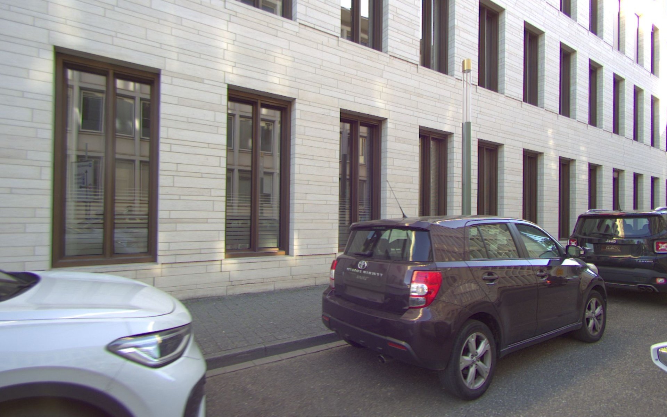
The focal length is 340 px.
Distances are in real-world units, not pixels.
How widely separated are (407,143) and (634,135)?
53.1 ft

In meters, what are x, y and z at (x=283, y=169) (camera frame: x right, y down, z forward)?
(-1.06, -0.81, 6.92)

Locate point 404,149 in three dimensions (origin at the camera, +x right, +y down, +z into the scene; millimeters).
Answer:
(1696, -1450, 8424)

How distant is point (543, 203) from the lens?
1206 centimetres

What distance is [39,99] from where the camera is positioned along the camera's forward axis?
185 inches

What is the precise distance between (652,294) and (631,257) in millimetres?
625

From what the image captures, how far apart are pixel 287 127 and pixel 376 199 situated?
2708 mm

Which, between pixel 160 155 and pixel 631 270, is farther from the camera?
pixel 631 270

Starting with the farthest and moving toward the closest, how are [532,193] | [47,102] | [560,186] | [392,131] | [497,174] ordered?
[560,186]
[532,193]
[497,174]
[392,131]
[47,102]

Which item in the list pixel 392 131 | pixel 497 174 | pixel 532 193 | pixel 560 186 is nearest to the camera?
pixel 392 131

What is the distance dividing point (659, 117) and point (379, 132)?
65.8 ft

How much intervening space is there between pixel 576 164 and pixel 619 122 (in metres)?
5.02

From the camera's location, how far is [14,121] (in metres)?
4.54

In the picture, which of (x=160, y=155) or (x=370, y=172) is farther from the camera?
(x=370, y=172)

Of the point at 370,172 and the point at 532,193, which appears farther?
the point at 532,193

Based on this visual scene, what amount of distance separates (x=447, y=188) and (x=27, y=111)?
8762 mm

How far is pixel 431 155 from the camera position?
995cm

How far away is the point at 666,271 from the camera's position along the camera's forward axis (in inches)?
223

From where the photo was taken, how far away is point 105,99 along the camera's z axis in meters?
5.31

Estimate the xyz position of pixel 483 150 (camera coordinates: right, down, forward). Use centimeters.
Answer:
(478, -188, 1111)

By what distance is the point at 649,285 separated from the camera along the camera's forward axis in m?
5.81

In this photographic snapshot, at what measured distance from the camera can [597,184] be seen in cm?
1467

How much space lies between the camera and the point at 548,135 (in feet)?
40.1
